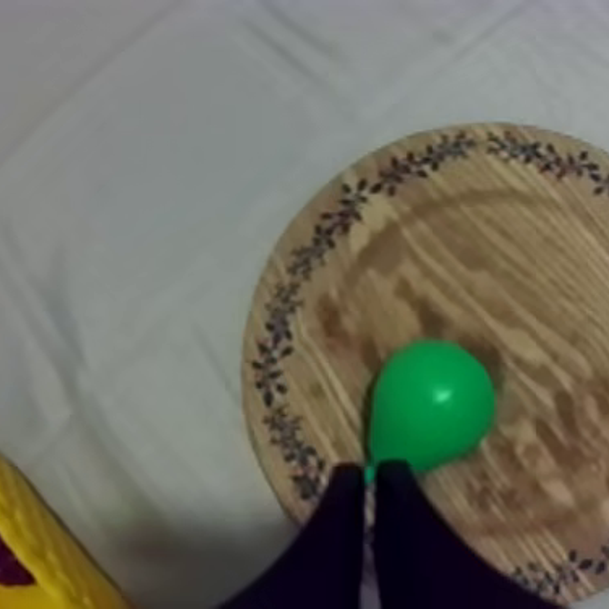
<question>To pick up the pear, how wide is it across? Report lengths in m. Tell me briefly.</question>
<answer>0.074 m, roughly.</answer>
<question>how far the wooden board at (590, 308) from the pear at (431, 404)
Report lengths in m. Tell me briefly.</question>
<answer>It's about 0.142 m.</answer>
